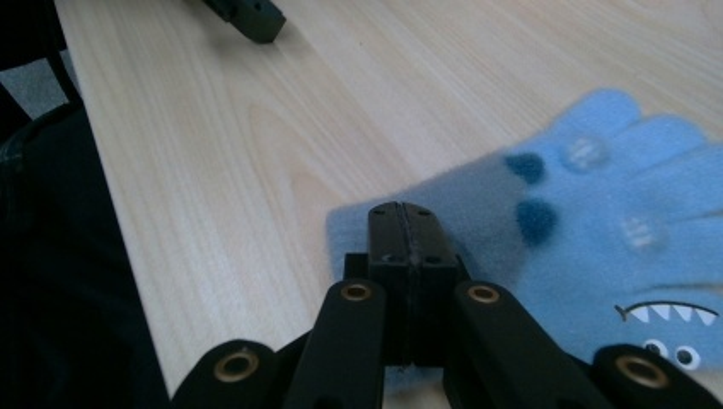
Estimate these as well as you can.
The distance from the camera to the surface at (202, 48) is 184 mm.
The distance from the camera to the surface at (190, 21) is 195 mm.
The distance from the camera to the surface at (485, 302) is 67 mm.
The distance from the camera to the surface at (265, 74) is 169 mm.
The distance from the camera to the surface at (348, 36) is 171 mm.
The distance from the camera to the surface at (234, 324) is 121 mm.
